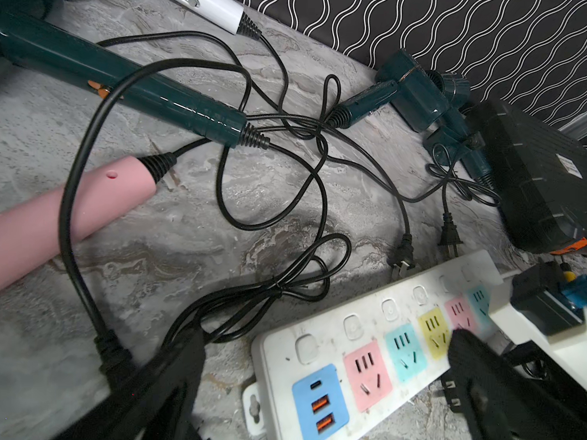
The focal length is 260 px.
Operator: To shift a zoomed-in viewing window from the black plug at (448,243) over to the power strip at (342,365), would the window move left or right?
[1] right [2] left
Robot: [2] left
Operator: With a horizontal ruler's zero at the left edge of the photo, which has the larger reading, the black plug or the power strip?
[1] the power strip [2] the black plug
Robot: [2] the black plug
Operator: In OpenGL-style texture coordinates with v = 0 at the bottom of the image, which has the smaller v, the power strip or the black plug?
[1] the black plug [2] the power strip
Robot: [2] the power strip
